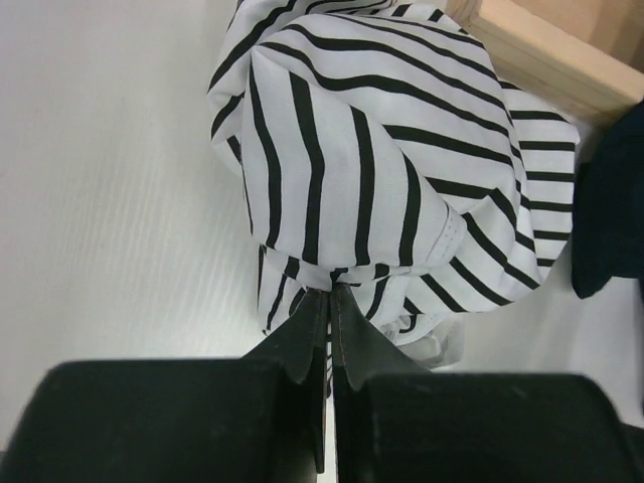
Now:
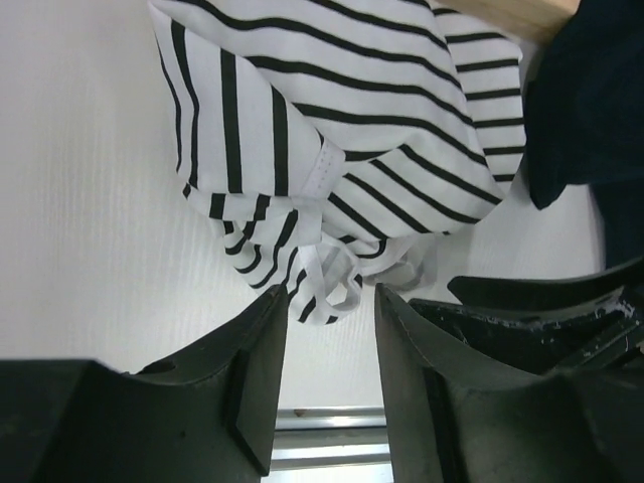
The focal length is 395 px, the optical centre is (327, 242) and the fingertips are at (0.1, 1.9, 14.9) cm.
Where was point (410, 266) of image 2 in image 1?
[434, 340]
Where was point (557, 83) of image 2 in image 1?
[615, 171]
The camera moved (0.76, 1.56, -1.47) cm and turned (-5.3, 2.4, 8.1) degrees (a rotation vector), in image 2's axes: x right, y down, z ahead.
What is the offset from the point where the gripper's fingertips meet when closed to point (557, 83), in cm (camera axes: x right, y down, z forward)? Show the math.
Same point in image 1: (615, 171)
Lens distortion: small
Corrected for the turn = (615, 171) rotated by (5.3, -2.4, -8.1) degrees = (582, 96)
Disparity in x = 582 - 557 = 25 px
Pixels from centre = 582 - 327 = 255 px
Depth = (focal length * move right - pixels from centre * move ahead) / disparity = (395 * 0.76 - 255 * (-1.47)) / 25 = (300.2 - (-374.85)) / 25 = 675.05 / 25 = 27.0 cm
Right of the camera: about 16.0 cm
Down from the camera: about -11.1 cm
From the fingertips = (right, down, depth) - fingertips = (16.0, -11.1, 27.0) - (0.1, 1.9, 14.9) = (15.9, -13.0, 12.1) cm
Between the fingers? no
